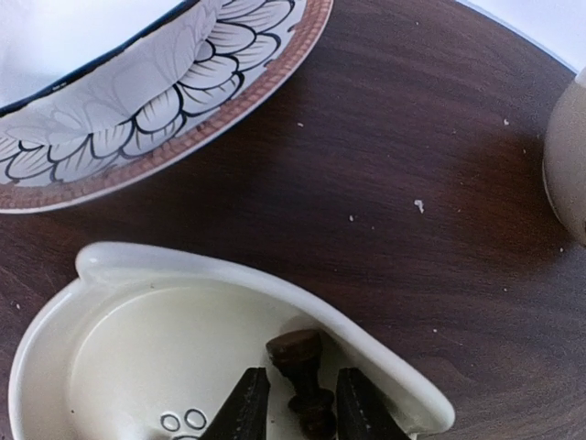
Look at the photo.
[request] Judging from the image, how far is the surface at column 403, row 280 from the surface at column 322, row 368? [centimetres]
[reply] 4.9 centimetres
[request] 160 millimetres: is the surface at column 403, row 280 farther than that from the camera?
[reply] no
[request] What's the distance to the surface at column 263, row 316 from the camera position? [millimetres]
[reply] 99 millimetres
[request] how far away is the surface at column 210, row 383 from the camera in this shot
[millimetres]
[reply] 92 millimetres
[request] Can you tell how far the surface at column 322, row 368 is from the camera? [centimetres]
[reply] 9.4 centimetres
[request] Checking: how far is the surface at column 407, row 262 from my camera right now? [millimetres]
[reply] 121 millimetres
